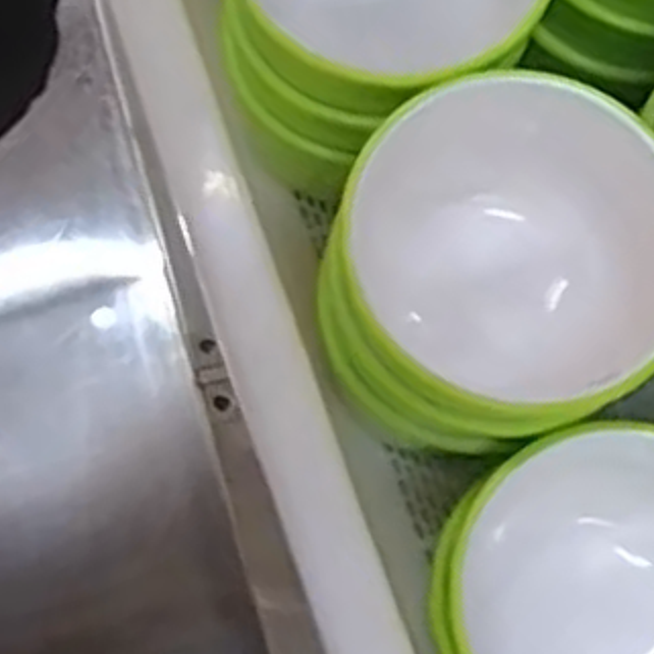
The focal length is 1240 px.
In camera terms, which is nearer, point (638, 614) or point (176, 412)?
point (638, 614)

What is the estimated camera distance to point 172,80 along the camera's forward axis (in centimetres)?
38.7

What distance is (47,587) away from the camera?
0.59 m

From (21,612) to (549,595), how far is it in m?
0.27

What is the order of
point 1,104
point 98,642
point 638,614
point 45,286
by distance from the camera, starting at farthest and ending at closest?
point 45,286 → point 98,642 → point 638,614 → point 1,104

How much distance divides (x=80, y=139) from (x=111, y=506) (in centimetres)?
18.4

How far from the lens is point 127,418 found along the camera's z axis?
2.024 feet

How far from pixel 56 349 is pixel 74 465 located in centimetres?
6.0

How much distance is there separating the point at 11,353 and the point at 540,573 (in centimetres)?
30.2

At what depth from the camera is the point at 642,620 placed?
43.5 centimetres

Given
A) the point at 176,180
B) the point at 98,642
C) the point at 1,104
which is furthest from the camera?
the point at 98,642

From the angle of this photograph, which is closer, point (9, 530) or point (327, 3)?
point (327, 3)

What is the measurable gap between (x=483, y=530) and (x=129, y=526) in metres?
0.22

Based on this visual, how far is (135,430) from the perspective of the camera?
24.20 inches

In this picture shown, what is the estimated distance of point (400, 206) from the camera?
43.9 cm

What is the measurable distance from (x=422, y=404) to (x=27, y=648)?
0.27 m

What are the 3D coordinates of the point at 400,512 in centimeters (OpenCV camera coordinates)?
(2.9, 7.4, 49.9)

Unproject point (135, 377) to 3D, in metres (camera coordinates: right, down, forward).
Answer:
(-0.097, 0.026, 0.619)

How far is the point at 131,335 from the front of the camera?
0.62 meters

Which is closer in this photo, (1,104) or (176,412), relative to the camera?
(1,104)

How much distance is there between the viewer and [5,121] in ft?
0.84

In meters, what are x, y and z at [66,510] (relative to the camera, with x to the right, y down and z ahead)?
(-0.129, 0.091, 0.605)

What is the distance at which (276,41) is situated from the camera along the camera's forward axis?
410mm
